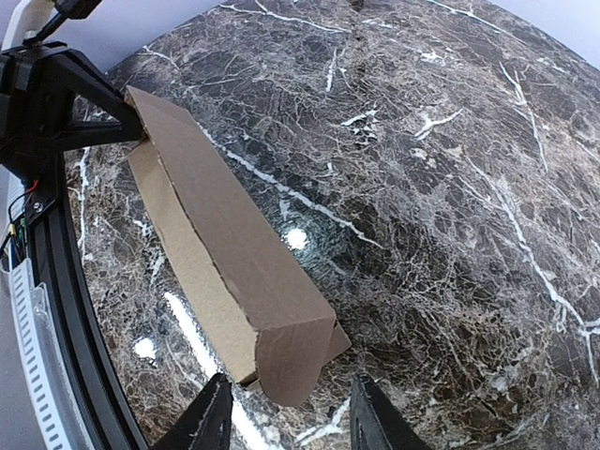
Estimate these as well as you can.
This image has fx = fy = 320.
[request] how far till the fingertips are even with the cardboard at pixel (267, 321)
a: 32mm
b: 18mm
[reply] b: 18mm
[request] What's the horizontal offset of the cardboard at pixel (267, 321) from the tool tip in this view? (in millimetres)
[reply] 8mm left.
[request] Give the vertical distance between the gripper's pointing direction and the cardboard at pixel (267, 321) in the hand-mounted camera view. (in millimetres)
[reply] 14mm up.
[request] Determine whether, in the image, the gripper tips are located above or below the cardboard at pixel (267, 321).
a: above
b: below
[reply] b: below
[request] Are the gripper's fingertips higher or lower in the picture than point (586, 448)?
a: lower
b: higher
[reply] b: higher
